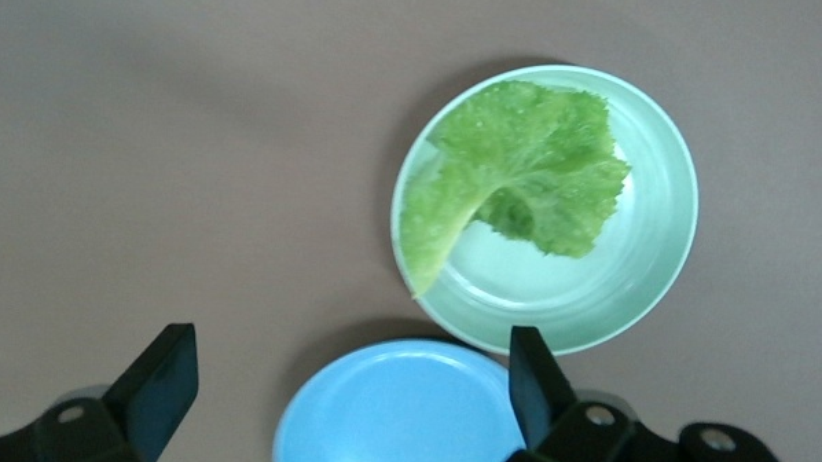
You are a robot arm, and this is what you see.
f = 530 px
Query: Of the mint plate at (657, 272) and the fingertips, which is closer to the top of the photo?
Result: The mint plate at (657, 272)
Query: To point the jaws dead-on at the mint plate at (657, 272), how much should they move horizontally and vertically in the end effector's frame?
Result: Right: 19.3 centimetres; down: 3.5 centimetres
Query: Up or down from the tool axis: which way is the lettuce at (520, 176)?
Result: Up
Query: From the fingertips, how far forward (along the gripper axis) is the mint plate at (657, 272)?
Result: Approximately 19.1 centimetres
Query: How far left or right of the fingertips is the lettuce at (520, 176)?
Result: Right: 9.4 centimetres
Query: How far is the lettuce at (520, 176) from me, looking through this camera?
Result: Approximately 33.6 centimetres
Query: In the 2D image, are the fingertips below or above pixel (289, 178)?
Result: Below
